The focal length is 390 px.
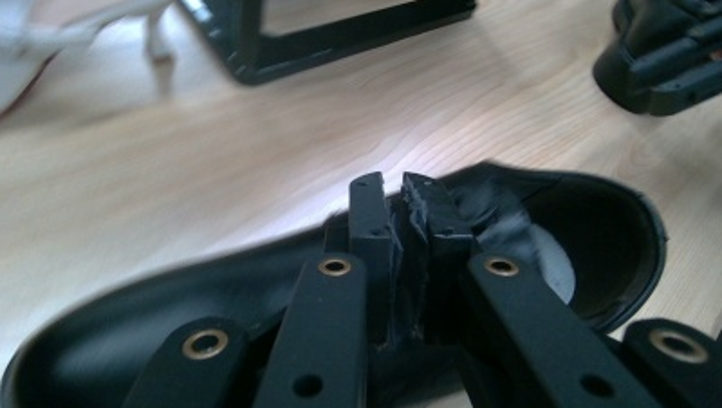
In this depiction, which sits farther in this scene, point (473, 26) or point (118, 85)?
point (473, 26)

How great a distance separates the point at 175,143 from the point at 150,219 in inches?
2.05

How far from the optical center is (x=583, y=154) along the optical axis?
354 mm

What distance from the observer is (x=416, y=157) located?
0.954 ft

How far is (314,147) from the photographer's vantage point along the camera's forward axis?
0.877 ft

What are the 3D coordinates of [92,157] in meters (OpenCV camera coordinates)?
(-0.152, -0.026, 0.217)

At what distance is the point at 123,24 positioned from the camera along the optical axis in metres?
0.27

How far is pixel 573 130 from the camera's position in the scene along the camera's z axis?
0.36m

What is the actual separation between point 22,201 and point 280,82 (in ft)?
0.56

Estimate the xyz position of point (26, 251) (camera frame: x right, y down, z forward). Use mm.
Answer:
(-163, 23, 186)

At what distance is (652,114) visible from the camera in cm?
38.4

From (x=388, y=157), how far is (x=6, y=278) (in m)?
0.22

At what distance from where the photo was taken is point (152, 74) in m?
0.26

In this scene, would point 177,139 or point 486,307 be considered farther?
point 177,139

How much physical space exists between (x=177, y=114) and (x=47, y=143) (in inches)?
2.78

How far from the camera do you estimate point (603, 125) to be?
0.39 metres

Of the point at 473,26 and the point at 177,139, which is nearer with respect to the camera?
the point at 177,139
